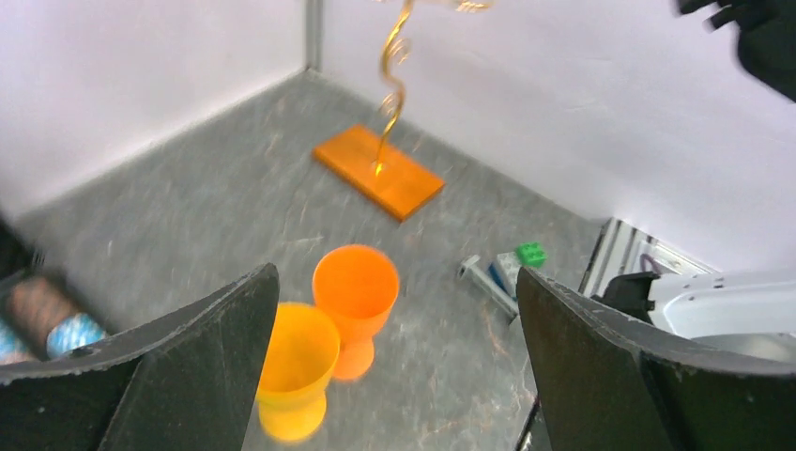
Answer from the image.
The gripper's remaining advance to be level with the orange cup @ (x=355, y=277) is 15.4 cm.
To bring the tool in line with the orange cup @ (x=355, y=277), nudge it left.
